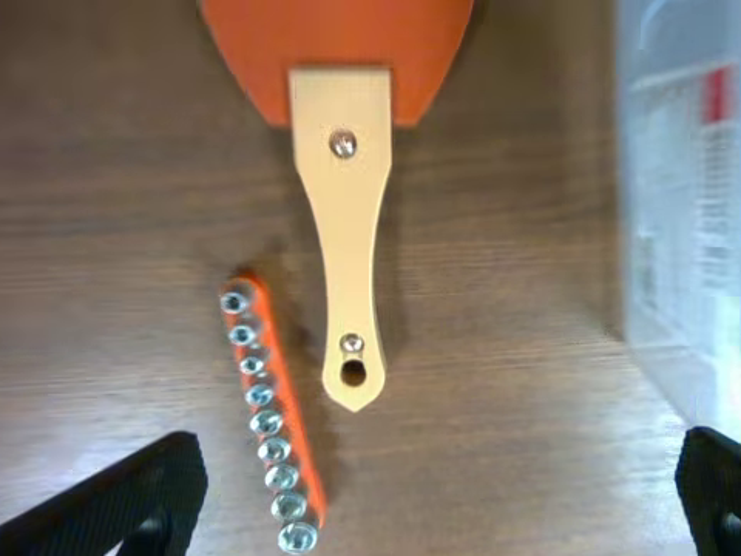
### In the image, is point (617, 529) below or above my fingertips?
below

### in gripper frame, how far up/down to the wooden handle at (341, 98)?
5.2 cm up

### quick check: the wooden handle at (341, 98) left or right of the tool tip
left

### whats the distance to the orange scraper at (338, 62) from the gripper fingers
approx. 13.7 cm

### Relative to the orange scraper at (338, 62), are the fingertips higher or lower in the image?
lower

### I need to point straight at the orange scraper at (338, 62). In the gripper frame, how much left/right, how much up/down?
3.6 cm to the left, then 6.3 cm up

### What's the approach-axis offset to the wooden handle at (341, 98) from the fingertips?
approx. 11.1 cm

